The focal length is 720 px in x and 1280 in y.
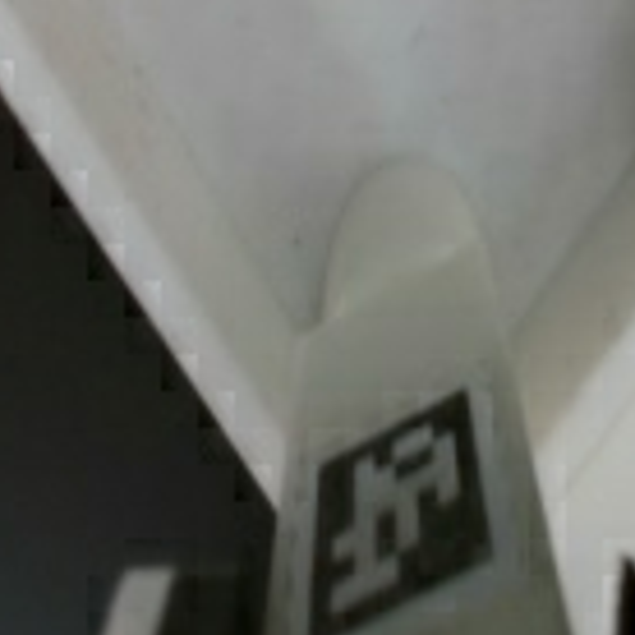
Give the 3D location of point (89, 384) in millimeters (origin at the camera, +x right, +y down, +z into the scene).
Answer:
(-46, 7, 155)

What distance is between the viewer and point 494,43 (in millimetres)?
132

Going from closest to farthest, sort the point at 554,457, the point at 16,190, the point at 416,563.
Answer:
the point at 416,563
the point at 554,457
the point at 16,190

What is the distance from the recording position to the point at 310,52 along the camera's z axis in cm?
13.4

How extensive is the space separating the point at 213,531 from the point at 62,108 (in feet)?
0.222

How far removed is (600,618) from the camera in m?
0.129

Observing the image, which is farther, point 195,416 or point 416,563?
point 195,416

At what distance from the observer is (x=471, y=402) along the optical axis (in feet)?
0.288

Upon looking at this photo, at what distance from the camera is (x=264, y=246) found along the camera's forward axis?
0.470 ft

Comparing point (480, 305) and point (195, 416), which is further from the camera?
point (195, 416)

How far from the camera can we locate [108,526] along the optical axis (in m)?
0.162

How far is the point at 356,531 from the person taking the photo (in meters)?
0.083

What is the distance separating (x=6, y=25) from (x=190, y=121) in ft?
0.117

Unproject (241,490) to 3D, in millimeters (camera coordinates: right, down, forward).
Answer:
(-16, 21, 159)

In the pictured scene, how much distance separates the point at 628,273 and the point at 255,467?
0.219 ft

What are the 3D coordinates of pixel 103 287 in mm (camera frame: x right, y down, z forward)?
(-42, -4, 150)

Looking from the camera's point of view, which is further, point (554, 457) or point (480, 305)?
point (554, 457)

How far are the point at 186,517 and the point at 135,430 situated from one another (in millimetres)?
15

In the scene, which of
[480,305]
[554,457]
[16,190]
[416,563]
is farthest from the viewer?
[16,190]

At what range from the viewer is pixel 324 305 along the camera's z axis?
14.1 cm

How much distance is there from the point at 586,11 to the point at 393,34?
3.6 centimetres

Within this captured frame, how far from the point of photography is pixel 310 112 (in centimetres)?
13.7

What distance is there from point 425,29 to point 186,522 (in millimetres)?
78
